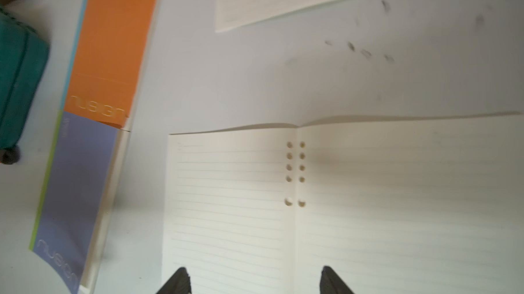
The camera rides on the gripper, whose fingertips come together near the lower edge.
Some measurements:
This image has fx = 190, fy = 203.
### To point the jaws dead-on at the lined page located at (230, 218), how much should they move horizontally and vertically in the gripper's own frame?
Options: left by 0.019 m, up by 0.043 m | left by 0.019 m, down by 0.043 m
left by 0.019 m, down by 0.043 m

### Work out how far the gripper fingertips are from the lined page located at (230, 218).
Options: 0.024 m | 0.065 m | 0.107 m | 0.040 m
0.107 m

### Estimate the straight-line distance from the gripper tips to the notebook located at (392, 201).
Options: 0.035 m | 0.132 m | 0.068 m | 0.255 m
0.132 m

